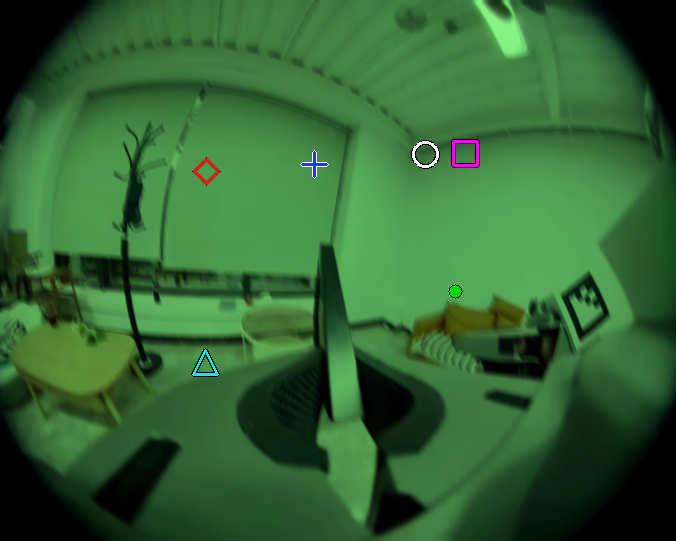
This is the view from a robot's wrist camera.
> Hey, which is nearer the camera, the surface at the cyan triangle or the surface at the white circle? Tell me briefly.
The surface at the cyan triangle is nearer.
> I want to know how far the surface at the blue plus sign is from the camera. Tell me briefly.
It's about 155 cm away.
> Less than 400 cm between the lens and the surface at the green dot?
yes
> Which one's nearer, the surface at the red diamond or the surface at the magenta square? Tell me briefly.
The nearer one is the surface at the red diamond.
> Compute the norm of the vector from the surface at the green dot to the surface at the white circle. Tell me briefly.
I'd say 194 cm.
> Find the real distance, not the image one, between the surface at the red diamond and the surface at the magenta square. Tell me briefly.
Roughly 284 cm.
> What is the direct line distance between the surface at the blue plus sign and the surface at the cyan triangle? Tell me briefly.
Estimated: 218 cm.
